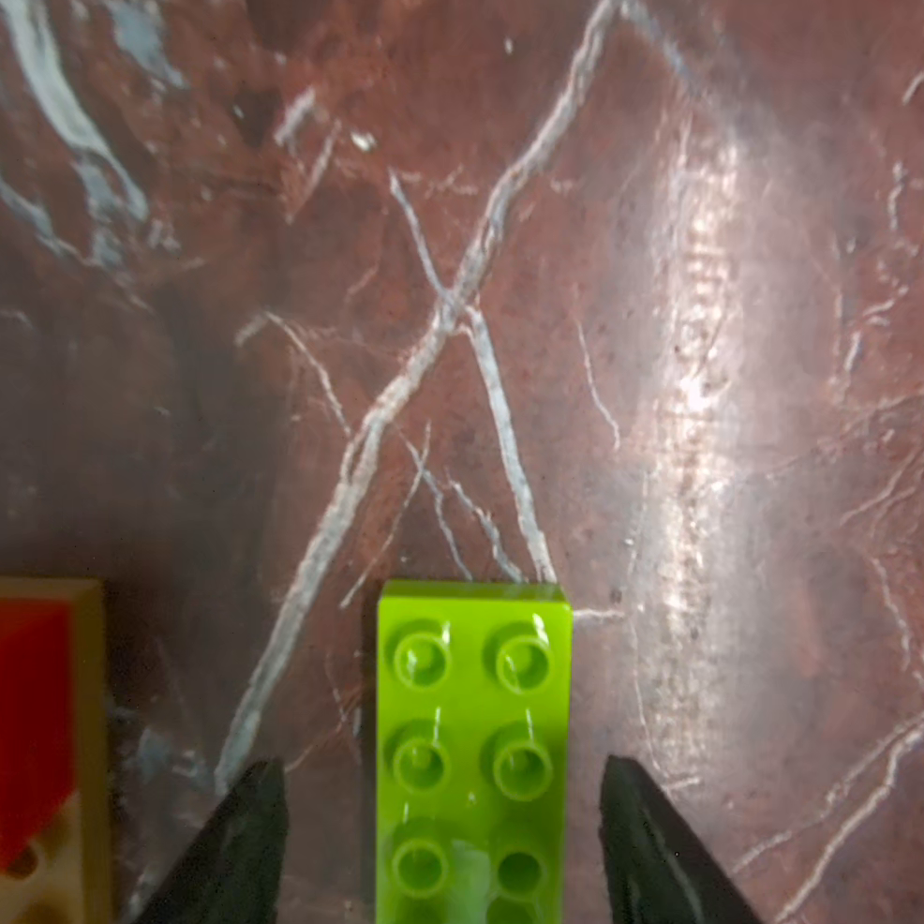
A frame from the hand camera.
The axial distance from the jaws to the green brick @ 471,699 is 1cm.
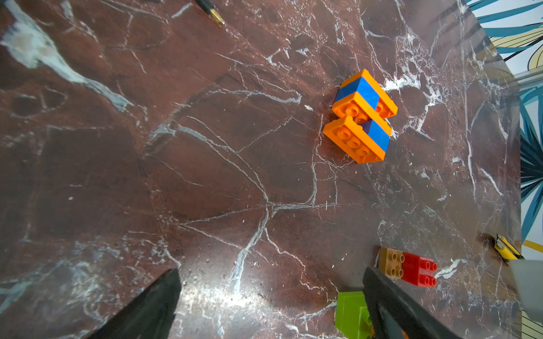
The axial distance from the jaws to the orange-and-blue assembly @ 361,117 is 15cm.
